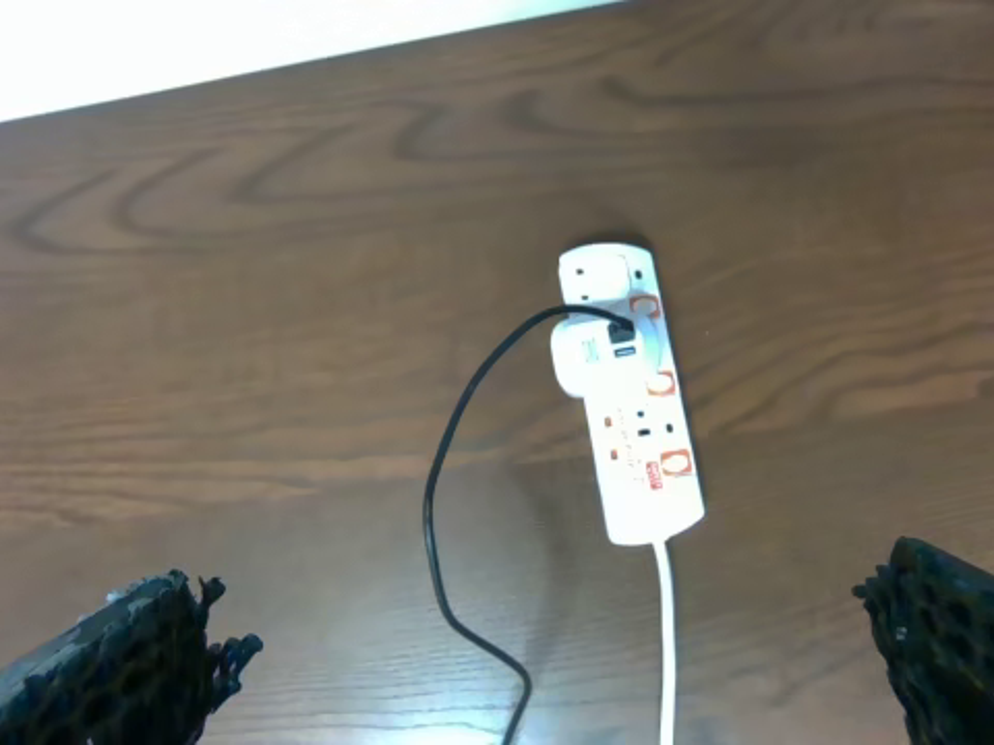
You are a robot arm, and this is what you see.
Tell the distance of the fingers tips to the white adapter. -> 340 mm
